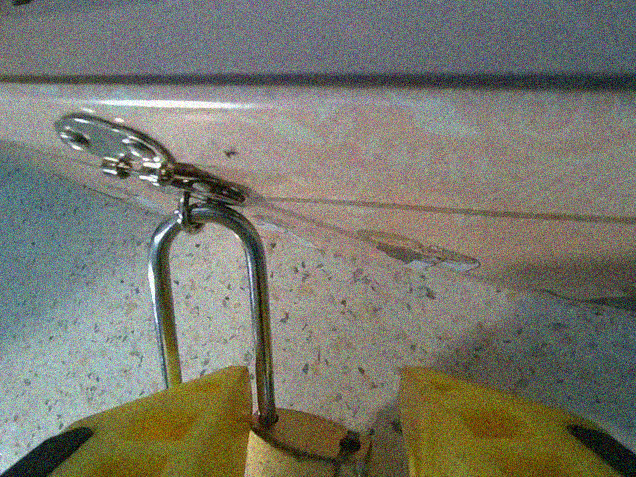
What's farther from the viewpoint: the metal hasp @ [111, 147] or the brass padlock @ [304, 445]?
The brass padlock.

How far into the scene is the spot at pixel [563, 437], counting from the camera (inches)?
2.4 inches.

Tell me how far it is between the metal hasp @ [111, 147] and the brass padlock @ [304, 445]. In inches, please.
2.9 inches.

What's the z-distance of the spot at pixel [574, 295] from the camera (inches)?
3.4 inches.

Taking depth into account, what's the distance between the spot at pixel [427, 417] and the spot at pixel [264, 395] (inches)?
1.6 inches.

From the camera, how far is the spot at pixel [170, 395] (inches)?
3.0 inches.

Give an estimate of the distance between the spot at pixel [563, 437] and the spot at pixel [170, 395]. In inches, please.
2.7 inches.

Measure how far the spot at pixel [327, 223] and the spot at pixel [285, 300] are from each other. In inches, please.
2.0 inches.

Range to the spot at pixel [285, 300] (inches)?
5.0 inches.

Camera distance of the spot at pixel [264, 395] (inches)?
3.6 inches.

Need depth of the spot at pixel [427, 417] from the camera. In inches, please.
2.8 inches.

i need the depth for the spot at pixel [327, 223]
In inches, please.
3.3 inches.

